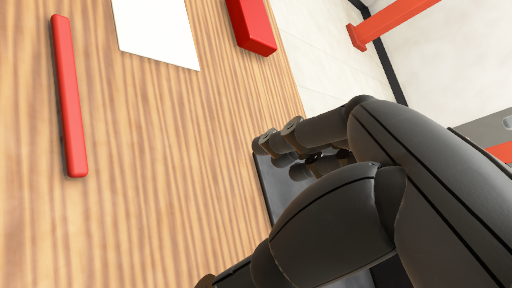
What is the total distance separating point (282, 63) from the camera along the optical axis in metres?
1.115

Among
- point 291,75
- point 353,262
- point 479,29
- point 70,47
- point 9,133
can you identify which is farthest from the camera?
point 479,29

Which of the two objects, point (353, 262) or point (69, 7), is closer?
point (353, 262)

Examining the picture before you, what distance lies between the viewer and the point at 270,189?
0.789 metres

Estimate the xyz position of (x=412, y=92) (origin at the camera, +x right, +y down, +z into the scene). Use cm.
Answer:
(255.3, -84.0, 530.2)

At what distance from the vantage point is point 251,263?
3.77 inches

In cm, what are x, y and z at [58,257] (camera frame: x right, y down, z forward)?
(-26.0, 15.0, 42.8)

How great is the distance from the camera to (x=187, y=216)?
602mm

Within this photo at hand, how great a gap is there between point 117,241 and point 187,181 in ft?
0.576

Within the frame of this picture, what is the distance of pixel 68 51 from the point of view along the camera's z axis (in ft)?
1.716

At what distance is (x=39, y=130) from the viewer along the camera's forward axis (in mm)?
467

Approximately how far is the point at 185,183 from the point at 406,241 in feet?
1.921

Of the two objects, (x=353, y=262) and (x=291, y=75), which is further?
(x=291, y=75)

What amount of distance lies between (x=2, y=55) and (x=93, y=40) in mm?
153

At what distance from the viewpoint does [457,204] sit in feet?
0.203

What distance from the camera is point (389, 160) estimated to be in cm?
8.3

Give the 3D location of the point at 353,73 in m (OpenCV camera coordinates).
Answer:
(1.271, -0.919, 4.238)

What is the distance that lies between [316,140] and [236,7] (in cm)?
89.8

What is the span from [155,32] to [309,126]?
65.9 centimetres

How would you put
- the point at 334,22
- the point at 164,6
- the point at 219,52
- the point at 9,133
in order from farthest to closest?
the point at 334,22 > the point at 219,52 > the point at 164,6 > the point at 9,133

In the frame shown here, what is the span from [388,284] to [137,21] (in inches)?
38.09

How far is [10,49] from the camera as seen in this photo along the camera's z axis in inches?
18.82

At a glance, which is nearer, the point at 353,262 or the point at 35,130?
the point at 353,262
